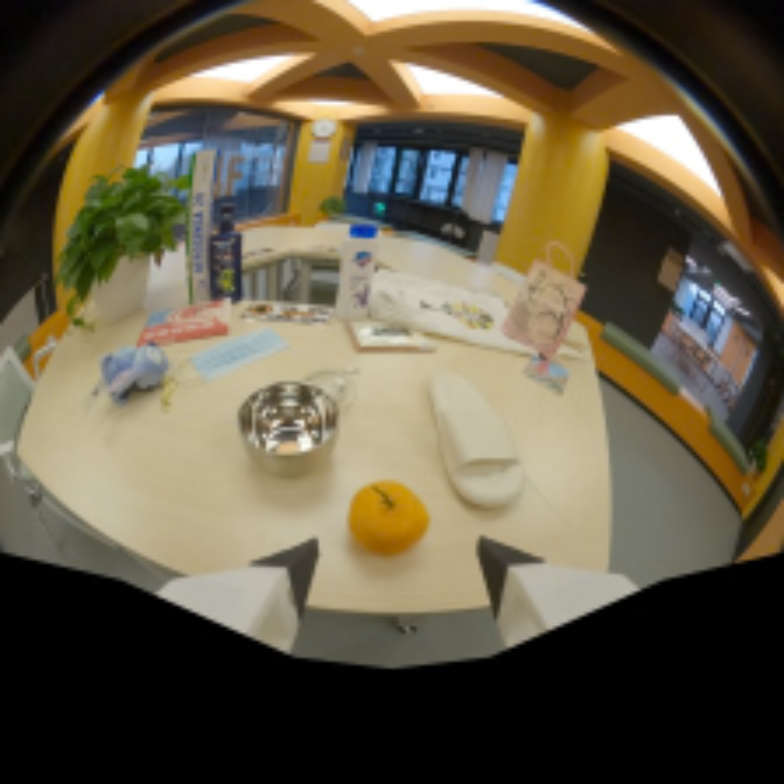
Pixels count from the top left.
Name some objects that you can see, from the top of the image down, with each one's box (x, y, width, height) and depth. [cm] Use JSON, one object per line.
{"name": "green potted plant", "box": [318, 196, 28, 21], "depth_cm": 400.8}
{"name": "dark blue bottle", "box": [210, 203, 32, 98], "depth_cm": 53.3}
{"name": "white bottle", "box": [336, 224, 42, 98], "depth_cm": 54.9}
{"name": "pink paper bag", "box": [500, 259, 84, 101], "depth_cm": 65.1}
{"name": "blue face mask", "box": [192, 329, 95, 53], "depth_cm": 49.2}
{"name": "white slipper", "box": [430, 371, 92, 137], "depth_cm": 35.0}
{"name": "metal bowl", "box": [238, 382, 102, 98], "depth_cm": 35.8}
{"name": "orange fruit", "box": [350, 480, 80, 73], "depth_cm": 24.6}

